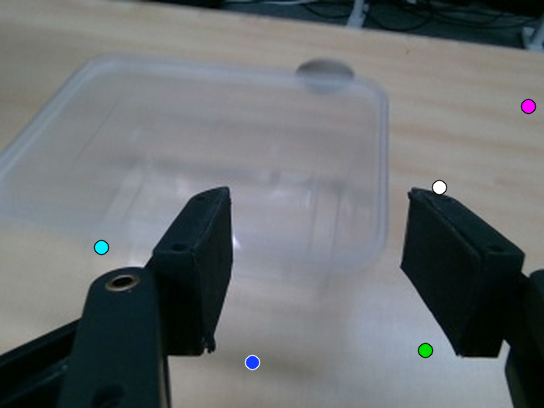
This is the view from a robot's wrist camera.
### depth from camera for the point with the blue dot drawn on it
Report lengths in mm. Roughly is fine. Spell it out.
One hundred seventy-one millimetres

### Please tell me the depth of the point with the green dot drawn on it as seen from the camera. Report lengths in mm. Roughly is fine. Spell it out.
One hundred seventy-one millimetres

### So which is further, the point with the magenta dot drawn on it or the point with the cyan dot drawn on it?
The point with the magenta dot drawn on it

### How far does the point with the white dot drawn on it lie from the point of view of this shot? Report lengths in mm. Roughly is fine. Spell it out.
Two hundred thirty-one millimetres

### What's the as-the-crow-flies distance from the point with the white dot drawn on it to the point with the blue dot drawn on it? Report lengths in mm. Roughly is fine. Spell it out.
One hundred fifty-five millimetres

